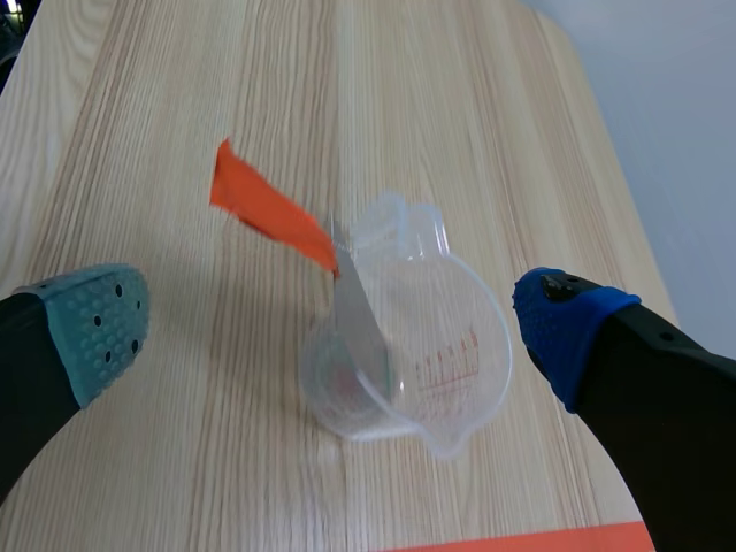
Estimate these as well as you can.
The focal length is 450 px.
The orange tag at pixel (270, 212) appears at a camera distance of 10.9 cm.
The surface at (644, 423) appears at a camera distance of 7.7 cm.
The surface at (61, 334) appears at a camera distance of 8.2 cm.
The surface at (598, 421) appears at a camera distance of 8.9 cm.
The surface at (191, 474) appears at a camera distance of 20.9 cm.
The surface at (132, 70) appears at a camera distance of 28.8 cm.
